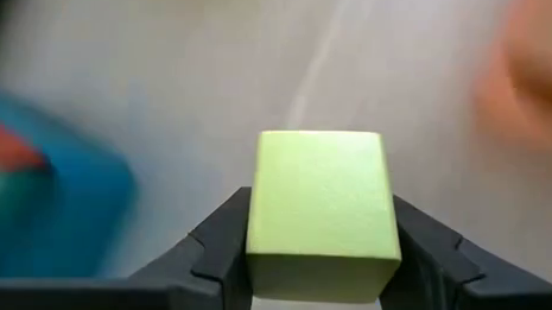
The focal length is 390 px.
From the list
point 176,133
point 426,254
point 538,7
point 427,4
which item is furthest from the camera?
point 176,133

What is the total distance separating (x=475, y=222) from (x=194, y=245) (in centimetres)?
14.8

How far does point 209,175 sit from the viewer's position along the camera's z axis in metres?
0.204

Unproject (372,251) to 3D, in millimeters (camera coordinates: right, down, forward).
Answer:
(18, 18, 72)

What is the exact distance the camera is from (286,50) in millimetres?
197

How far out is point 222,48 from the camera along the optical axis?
20.4 centimetres

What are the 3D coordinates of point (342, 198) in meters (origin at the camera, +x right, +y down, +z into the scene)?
(0.013, 0.009, 0.078)

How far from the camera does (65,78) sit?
0.736 ft

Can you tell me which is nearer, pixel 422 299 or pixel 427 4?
pixel 422 299

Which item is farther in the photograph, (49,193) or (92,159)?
(49,193)

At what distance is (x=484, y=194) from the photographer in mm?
176

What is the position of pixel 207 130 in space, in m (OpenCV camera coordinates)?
(-0.037, -0.013, 0.205)

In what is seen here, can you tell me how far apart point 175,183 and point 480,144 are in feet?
0.500

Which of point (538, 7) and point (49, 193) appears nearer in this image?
point (538, 7)

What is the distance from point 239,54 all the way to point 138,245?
11.8cm

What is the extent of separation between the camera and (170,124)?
210mm

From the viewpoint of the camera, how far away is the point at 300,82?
0.195 metres

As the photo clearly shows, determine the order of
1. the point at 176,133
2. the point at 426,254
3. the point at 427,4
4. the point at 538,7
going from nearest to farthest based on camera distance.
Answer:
the point at 426,254, the point at 538,7, the point at 427,4, the point at 176,133

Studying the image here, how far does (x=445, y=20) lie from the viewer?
0.181 meters

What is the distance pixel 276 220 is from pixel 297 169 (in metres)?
0.012

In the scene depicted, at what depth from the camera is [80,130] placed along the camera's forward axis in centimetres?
22.1

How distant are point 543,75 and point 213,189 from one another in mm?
157
